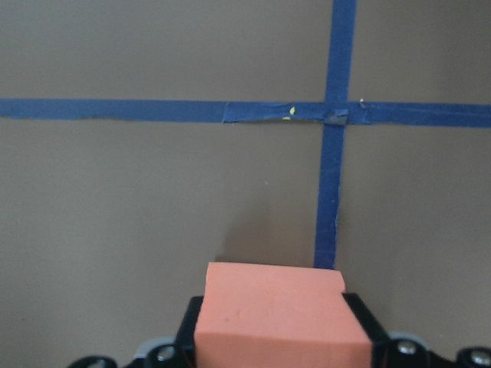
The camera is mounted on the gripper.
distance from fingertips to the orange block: 3.3 centimeters
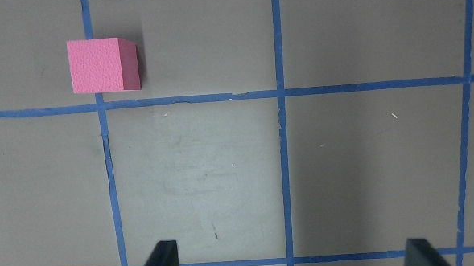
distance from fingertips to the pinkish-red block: 36.5 centimeters
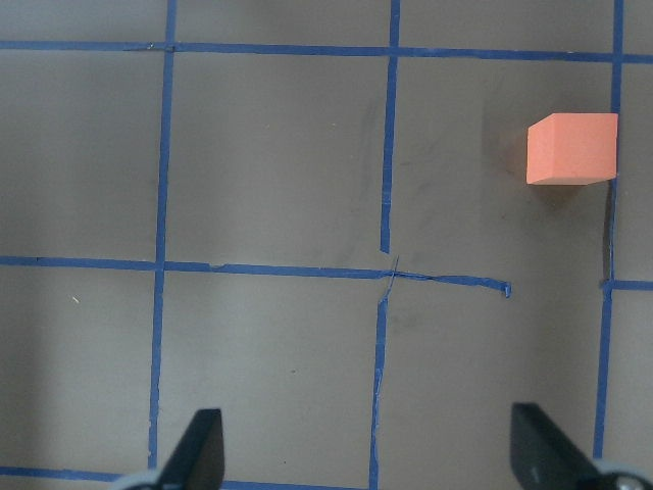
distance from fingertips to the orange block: 38.6 centimeters
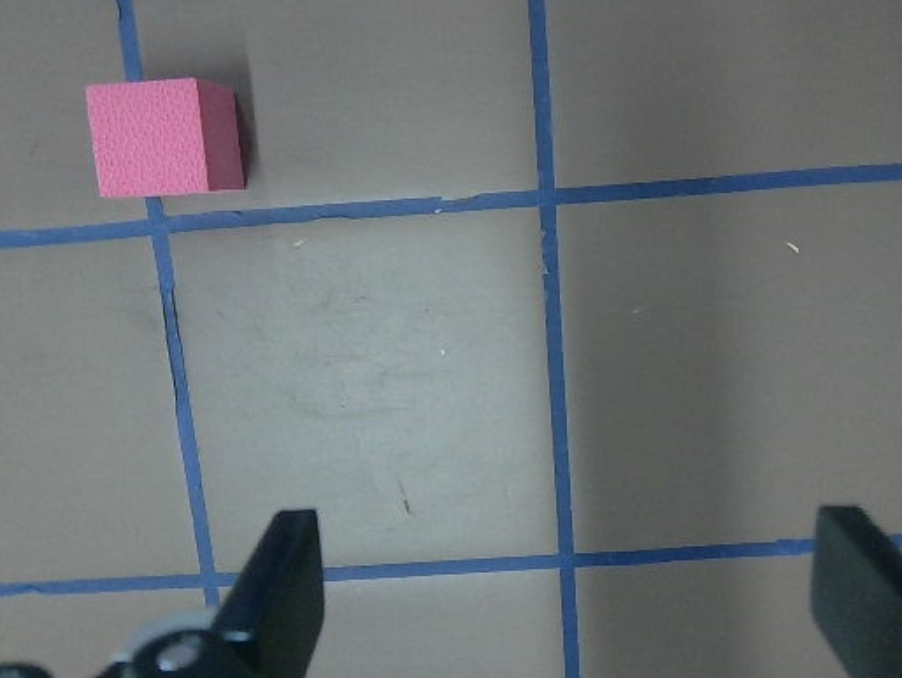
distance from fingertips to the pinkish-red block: 36.5 centimeters
